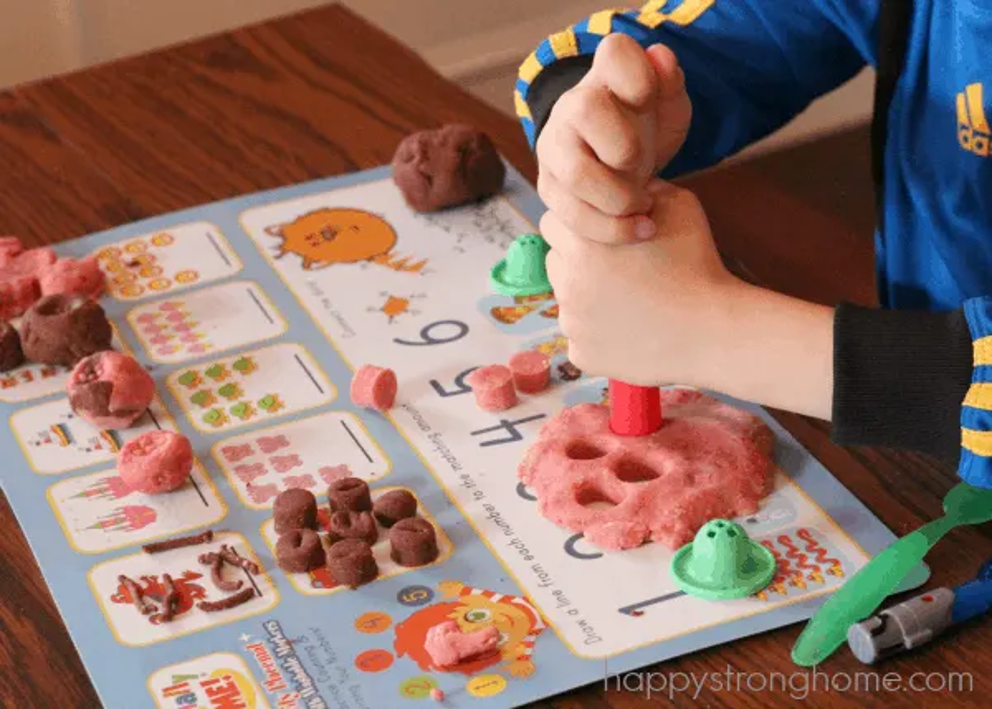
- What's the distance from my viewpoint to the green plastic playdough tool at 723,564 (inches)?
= 37.0
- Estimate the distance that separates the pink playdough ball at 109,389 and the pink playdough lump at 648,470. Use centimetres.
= 23.4
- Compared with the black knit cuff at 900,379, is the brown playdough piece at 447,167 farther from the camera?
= yes
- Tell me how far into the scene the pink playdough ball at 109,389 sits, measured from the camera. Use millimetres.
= 1047
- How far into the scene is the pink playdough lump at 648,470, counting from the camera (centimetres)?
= 100.2
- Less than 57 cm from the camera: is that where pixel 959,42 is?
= no
